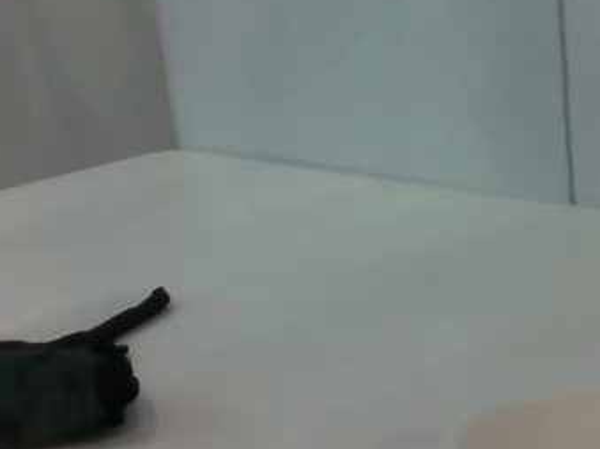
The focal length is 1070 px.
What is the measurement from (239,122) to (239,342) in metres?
0.35

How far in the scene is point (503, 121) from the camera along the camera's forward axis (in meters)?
0.59

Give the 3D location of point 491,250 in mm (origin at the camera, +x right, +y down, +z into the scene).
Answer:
(94, 13, 523)

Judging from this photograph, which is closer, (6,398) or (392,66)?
(6,398)

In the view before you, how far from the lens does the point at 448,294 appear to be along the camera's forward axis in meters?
0.47

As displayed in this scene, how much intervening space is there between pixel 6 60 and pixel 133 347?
904mm

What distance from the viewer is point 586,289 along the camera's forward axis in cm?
45.7

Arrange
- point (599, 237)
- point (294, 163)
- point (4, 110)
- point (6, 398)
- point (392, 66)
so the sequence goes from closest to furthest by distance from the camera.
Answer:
point (6, 398), point (599, 237), point (392, 66), point (294, 163), point (4, 110)

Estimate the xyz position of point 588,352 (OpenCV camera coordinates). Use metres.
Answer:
(0.108, 0.048, 0.396)

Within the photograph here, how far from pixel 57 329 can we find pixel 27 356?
0.347ft

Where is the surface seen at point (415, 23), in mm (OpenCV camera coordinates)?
(68, -119, 625)

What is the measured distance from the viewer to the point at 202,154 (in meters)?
0.82

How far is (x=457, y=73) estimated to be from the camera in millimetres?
611

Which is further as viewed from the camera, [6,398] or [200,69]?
[200,69]

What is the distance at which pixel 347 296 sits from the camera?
486 mm

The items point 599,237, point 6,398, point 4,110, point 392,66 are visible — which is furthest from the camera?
point 4,110

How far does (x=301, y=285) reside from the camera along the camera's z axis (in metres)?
0.51

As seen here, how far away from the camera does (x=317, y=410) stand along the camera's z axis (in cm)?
38.0

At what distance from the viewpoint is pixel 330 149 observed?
0.71m

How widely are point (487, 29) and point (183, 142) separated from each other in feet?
1.08

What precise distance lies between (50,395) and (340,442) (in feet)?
0.32

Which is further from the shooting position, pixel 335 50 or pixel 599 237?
pixel 335 50

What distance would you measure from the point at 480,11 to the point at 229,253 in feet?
0.63
